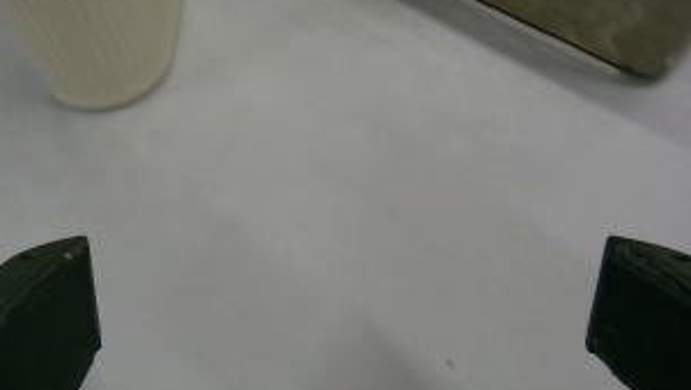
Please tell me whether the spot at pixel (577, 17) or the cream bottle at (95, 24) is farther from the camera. spot at pixel (577, 17)
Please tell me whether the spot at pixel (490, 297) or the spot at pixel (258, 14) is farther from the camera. spot at pixel (258, 14)
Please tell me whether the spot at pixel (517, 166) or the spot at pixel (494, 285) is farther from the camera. spot at pixel (517, 166)
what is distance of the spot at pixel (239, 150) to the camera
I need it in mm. 190
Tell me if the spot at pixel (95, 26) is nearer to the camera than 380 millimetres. yes
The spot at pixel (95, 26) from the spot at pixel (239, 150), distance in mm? 69
